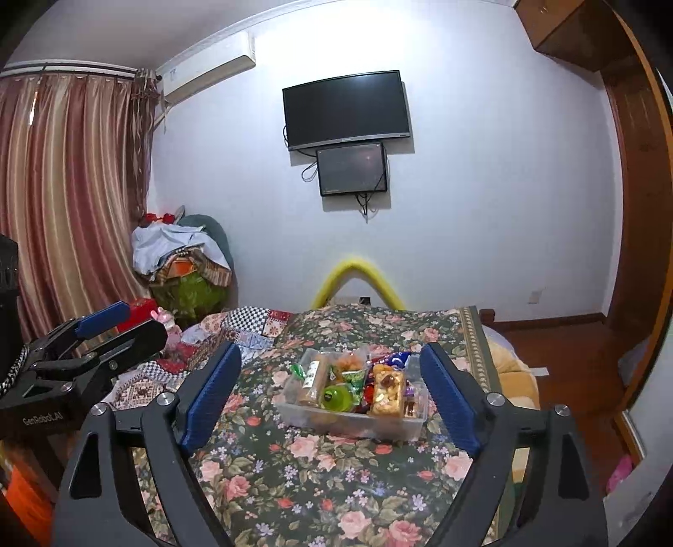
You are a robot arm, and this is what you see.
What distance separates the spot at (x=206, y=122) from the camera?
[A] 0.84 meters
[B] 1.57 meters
B
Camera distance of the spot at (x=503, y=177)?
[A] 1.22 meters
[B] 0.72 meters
A
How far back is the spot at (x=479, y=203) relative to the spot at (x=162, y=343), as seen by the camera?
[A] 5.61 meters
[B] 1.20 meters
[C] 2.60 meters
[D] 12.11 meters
B
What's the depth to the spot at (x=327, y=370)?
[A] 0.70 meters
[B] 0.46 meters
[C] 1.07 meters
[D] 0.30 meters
B
